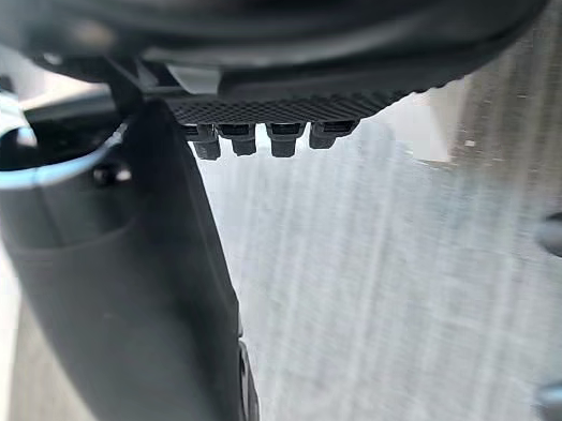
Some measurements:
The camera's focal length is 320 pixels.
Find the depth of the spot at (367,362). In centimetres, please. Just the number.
65
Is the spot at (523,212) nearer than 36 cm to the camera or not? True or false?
False.
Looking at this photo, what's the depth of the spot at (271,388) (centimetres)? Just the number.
76
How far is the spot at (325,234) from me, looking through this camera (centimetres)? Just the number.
72
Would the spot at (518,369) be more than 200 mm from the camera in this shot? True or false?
True.
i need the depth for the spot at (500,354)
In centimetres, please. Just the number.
54
